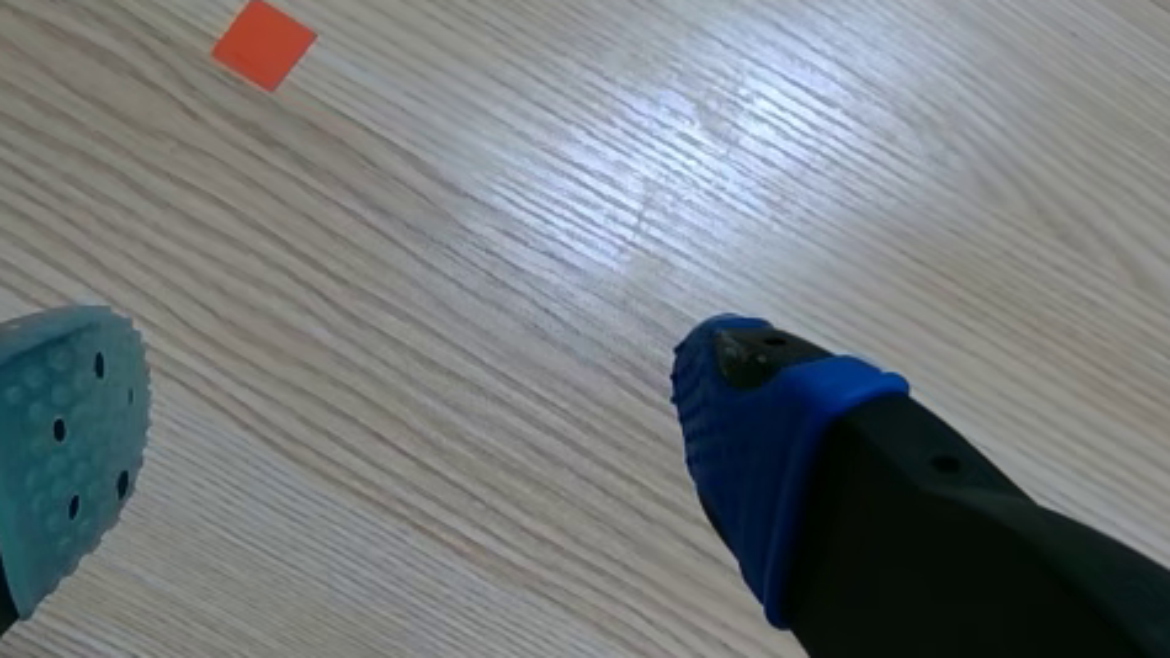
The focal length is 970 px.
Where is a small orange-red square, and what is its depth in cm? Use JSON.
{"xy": [264, 43], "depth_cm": 25.2}
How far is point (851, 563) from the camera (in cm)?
9.6
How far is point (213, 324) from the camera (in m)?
0.24
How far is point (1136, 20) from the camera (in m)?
0.30
